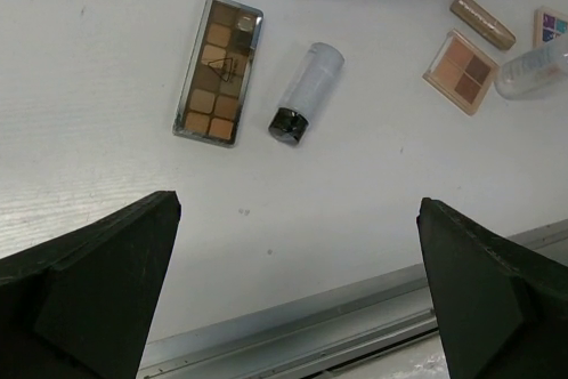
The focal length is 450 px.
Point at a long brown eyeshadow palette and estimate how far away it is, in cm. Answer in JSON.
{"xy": [220, 64], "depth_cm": 38.9}
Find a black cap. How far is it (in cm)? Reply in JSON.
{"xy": [286, 127], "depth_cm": 37.4}
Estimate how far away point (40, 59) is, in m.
0.35
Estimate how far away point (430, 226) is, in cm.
13.4
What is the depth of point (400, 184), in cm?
43.3
